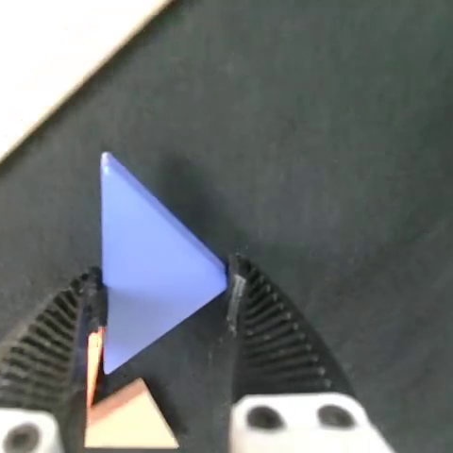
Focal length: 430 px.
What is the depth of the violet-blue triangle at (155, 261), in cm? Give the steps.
Physical size ≈ 3.5 cm
Endpoints: (102, 263), (221, 260)
Size in pixels = √((221 − 102)² + (263 − 260)²) = 119 px
Distance = focal length × physical size ÷ size in pixels = 430 × 3.5 ÷ 119 = 12.6 cm
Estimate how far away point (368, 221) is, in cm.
13.4
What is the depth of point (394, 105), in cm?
11.9
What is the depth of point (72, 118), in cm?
11.9
